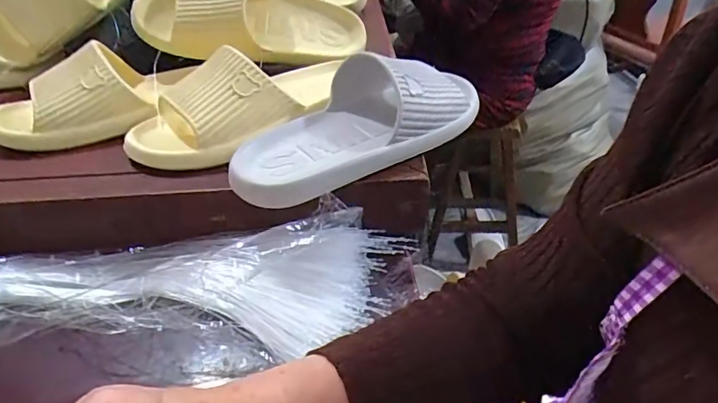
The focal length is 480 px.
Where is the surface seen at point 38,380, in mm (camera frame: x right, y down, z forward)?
(-241, 134, 368)

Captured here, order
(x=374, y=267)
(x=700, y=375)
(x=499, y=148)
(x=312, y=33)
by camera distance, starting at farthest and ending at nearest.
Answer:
(x=499, y=148) > (x=312, y=33) > (x=374, y=267) > (x=700, y=375)

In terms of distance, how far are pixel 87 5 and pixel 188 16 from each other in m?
0.138

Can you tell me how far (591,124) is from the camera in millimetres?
1577

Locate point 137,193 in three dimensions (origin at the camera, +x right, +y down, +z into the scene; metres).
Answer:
(-0.187, -0.007, 0.410)

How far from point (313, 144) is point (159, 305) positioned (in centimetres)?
18.6

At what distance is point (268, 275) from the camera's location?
39.6 cm

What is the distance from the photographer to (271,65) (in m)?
0.590

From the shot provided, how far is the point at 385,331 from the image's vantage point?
30.0cm

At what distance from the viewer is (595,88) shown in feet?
5.097

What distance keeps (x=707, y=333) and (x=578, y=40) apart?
134.1cm

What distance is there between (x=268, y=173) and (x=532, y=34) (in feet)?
2.941

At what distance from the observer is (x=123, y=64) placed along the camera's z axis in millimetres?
532

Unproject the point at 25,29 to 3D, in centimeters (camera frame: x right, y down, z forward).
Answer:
(-37.8, -19.5, 55.5)

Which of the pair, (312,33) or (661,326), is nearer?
(661,326)

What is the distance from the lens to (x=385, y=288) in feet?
1.347

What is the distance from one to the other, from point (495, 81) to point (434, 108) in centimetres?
72.3

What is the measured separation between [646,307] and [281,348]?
0.819 ft

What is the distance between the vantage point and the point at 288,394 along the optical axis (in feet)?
0.794

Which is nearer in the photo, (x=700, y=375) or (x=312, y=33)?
(x=700, y=375)

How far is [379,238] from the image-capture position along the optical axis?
1.364 ft

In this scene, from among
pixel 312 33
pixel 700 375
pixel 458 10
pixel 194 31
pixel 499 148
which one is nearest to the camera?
pixel 700 375

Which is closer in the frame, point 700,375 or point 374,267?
point 700,375
